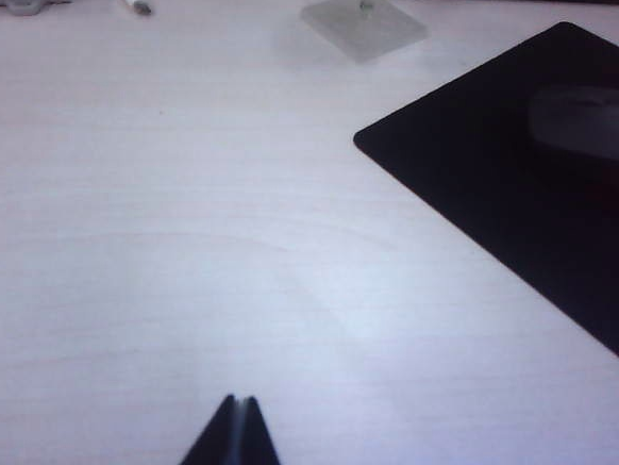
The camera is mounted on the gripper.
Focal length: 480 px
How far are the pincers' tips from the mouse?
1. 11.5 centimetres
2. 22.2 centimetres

2

